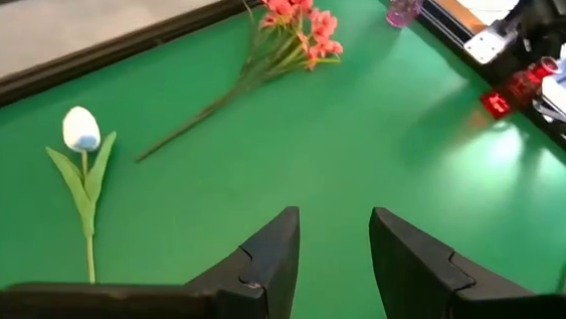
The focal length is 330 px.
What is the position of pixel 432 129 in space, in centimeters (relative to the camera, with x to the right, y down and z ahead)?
(24.0, -4.8, 51.2)

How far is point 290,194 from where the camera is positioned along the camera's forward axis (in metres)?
0.398

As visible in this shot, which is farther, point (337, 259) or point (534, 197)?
point (534, 197)

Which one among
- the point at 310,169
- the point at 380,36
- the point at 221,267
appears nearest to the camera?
the point at 221,267

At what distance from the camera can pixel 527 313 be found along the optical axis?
33 mm

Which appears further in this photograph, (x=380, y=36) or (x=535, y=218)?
(x=380, y=36)

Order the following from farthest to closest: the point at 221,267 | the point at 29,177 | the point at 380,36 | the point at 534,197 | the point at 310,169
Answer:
the point at 380,36 > the point at 534,197 > the point at 310,169 > the point at 29,177 > the point at 221,267

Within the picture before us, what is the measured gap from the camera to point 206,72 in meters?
0.451

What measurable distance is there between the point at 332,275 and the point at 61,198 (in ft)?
0.970

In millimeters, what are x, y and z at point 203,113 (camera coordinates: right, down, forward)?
(-100, -59, 420)

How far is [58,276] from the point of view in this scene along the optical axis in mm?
300

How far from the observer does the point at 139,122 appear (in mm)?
392

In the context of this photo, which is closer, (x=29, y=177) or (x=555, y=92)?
(x=29, y=177)

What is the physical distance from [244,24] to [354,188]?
30.5 cm

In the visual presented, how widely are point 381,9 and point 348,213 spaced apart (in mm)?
436

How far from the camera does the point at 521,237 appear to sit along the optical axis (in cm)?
45.5

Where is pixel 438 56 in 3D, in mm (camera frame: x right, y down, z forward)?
(294, -193, 604)

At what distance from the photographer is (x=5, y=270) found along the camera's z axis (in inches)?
11.47

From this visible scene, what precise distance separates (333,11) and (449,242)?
432 mm

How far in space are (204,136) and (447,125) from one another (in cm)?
38.7

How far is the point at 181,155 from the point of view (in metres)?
0.386

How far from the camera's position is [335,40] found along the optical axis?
21.72 inches

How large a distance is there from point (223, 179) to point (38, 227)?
0.182 m
